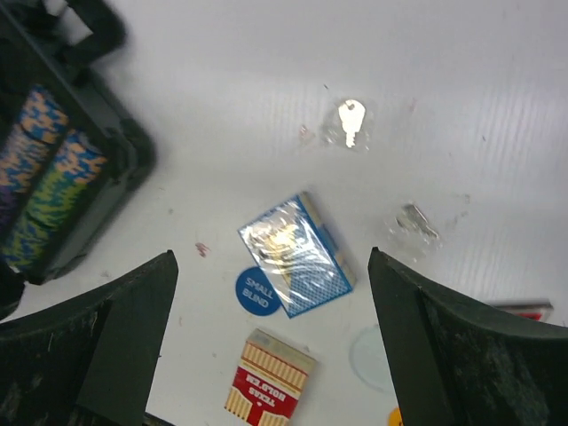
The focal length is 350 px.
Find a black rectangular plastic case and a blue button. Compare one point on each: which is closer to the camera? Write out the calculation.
Black rectangular plastic case: at (36, 57), depth ≈ 30.1 cm
Blue button: at (257, 296), depth ≈ 33.2 cm
Comparison: 30.1 < 33.2
Closer to the camera: black rectangular plastic case
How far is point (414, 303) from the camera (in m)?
0.10
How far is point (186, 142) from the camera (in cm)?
32.8
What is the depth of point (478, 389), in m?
0.07
